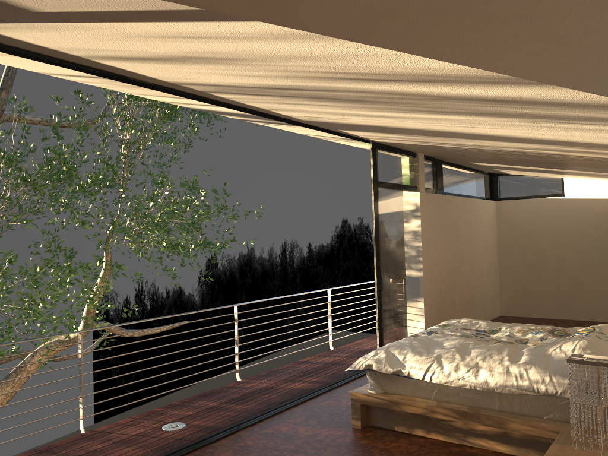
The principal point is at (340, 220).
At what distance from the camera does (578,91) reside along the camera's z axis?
250cm

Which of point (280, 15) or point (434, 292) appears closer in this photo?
point (280, 15)

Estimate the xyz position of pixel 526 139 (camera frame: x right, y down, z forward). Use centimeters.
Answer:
(155, -67, 436)

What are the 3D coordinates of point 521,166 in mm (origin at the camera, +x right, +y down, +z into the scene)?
(2461, -732, 7163)

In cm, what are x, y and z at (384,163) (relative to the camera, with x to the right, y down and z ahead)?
(50, -65, 599)

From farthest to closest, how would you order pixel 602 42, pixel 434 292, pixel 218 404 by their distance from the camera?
1. pixel 434 292
2. pixel 218 404
3. pixel 602 42

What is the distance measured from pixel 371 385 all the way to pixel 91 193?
543cm

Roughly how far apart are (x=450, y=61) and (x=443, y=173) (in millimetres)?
5410

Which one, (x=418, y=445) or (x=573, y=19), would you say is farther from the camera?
(x=418, y=445)

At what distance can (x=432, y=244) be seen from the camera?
6.88 m

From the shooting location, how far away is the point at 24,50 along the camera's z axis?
280 centimetres

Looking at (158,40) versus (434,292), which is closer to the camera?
(158,40)

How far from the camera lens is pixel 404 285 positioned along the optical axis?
6257mm

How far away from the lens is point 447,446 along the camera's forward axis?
3555 mm

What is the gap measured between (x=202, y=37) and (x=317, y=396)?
3.49 metres

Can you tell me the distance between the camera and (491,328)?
4.71m

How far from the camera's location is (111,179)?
8.64m

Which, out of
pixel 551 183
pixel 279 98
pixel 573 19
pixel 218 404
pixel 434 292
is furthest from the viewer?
pixel 551 183

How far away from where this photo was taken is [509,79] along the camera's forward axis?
2.41 meters

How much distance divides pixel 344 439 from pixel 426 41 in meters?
2.83

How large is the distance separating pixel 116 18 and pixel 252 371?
34.1 metres

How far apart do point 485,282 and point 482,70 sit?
663 centimetres

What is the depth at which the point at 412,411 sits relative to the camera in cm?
368
